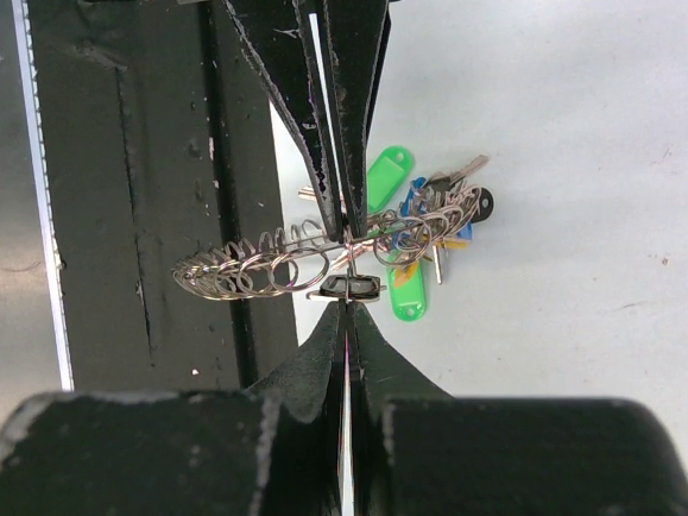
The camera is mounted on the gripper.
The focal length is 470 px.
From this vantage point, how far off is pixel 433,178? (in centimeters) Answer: 30.6
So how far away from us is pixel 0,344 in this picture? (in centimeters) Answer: 33.6
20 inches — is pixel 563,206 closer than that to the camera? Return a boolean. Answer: true
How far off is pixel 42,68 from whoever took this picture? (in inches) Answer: 12.7
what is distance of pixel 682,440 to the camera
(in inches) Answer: 11.8
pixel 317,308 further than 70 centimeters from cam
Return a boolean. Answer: false
